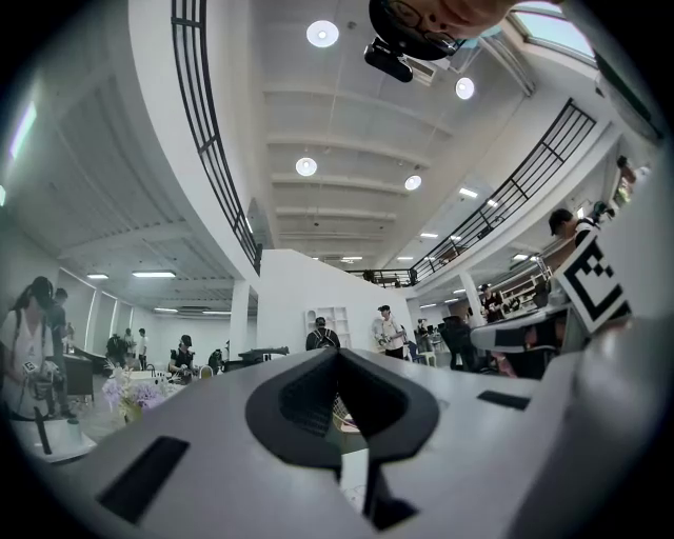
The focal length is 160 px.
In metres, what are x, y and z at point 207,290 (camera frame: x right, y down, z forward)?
(-3.782, 0.638, 3.944)

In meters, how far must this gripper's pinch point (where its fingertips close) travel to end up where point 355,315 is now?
4.107

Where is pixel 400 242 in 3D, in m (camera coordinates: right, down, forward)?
(3.437, -1.382, 8.104)

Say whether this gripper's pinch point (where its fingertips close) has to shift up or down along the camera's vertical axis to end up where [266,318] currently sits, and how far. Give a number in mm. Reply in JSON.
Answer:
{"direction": "down", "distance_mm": 1156}

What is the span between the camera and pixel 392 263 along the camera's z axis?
10254 mm

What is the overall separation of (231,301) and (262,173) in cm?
436.6

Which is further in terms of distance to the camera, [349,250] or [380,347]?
[349,250]

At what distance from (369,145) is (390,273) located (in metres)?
5.451

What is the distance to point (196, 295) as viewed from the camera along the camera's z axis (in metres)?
4.141

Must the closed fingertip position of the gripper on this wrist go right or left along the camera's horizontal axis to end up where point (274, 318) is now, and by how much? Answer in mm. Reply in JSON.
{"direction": "left", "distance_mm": 1497}

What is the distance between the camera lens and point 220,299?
471.2 cm

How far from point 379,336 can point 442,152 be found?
689.5 cm

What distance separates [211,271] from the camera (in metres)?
2.946

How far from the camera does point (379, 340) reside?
379.0cm

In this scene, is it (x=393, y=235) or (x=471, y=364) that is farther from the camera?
(x=393, y=235)

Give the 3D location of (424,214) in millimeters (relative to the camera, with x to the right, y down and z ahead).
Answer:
(3885, -2385, 6272)

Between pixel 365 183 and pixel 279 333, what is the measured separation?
5972 millimetres

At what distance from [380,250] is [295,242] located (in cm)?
523.7

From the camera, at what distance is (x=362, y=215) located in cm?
725.4

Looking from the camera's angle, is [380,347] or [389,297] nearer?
[380,347]

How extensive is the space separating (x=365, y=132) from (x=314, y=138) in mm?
1638

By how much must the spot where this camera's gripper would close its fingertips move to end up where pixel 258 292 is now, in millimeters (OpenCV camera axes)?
(-1959, 543, 3642)

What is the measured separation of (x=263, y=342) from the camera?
3309mm

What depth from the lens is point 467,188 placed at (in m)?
5.245

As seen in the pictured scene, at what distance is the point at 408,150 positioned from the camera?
4.687m

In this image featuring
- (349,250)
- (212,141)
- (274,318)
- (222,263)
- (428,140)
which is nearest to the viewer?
(212,141)

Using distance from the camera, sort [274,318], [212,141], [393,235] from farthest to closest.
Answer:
[393,235] → [274,318] → [212,141]
